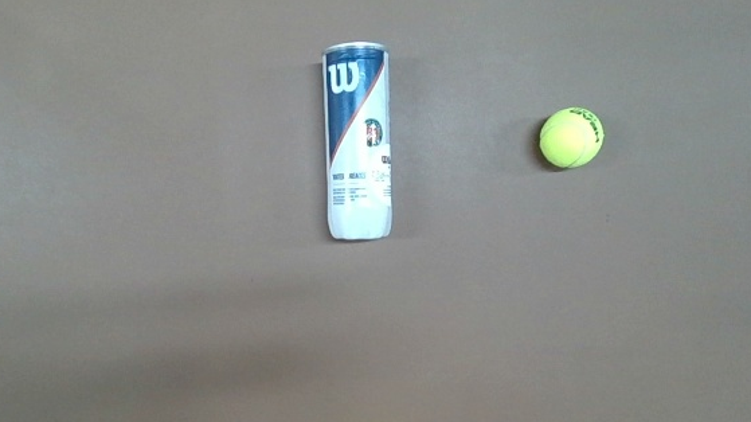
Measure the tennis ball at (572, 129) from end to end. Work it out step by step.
True size ≈ 6.4 cm
Opposite edges: (572, 108), (572, 167)
Size in the image = 167 − 108 = 59 px
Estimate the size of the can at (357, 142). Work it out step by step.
True size ≈ 20.9 cm
Opposite edges: (355, 42), (359, 239)
Size in the image = √((359 − 355)² + (239 − 42)²) = 197 px
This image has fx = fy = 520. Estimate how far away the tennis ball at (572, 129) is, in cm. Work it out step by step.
Depth = focal length × true size ÷ size in the image = 520 × 6.4 ÷ 59 = 56.4 cm
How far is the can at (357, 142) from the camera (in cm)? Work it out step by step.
Depth = focal length × true size ÷ size in the image = 520 × 20.9 ÷ 197 = 55.2 cm
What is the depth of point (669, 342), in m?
0.656
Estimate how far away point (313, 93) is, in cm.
62.2
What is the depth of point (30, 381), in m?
0.686
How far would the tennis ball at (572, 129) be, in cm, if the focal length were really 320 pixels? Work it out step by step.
Depth = focal length × true size ÷ size in the image = 320 × 6.4 ÷ 59 = 34.7 cm
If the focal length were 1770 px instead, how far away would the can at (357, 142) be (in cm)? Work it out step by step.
Depth = focal length × true size ÷ size in the image = 1770 × 20.9 ÷ 197 = 187.8 cm
